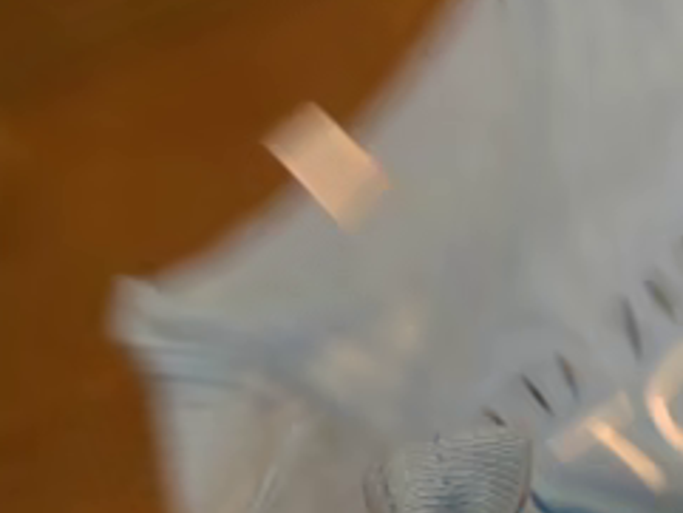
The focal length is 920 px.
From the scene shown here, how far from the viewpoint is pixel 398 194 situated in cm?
35.8

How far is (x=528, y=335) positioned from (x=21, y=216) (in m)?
0.235

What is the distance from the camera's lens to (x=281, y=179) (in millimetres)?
381

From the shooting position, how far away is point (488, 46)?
1.229ft

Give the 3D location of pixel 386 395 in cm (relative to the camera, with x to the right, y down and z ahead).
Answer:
(1.7, 4.9, 32.3)

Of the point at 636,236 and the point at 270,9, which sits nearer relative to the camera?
the point at 636,236

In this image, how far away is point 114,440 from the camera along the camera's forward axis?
13.90 inches

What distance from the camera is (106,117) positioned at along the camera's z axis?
430 mm

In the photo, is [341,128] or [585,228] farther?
[341,128]

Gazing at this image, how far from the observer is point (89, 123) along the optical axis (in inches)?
17.00

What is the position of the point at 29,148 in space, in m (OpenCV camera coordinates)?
(-0.140, -0.049, 0.437)

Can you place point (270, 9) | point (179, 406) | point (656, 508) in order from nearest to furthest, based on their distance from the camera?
1. point (656, 508)
2. point (179, 406)
3. point (270, 9)

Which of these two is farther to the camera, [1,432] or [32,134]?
[32,134]

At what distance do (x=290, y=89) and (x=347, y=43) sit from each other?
0.031 metres

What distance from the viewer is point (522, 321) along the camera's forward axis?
31.8cm

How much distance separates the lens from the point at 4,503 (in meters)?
0.358

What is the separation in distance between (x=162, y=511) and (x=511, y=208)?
0.549ft

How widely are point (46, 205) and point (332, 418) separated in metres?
0.174

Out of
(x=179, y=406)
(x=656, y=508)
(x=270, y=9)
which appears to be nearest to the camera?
(x=656, y=508)

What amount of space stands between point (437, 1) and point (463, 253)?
0.399 feet

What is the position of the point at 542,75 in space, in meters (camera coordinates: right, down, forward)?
(0.080, -0.072, 0.361)

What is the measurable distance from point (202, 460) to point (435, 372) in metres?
0.091

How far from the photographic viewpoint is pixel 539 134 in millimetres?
349
